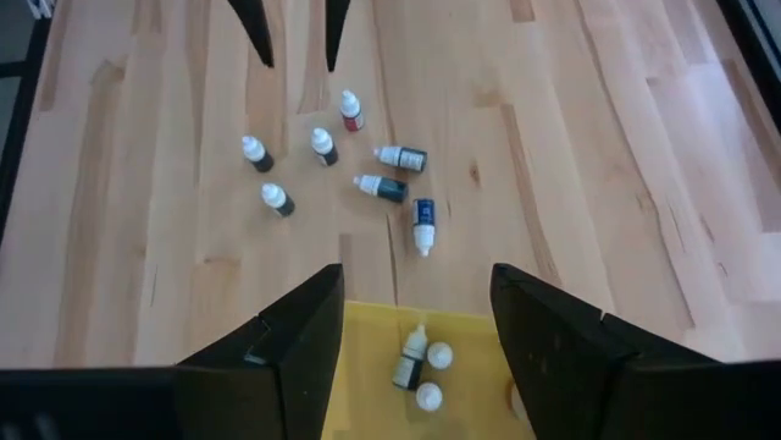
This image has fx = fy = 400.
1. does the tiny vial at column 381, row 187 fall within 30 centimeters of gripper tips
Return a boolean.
true
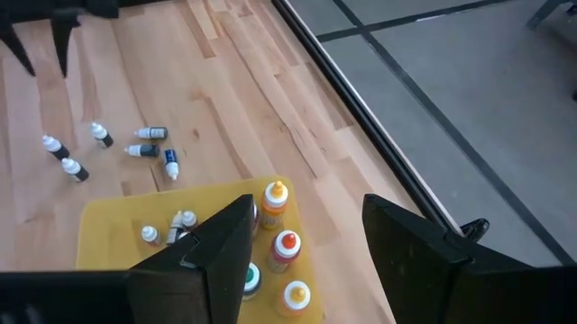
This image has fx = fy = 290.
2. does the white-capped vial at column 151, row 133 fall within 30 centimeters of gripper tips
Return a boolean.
false
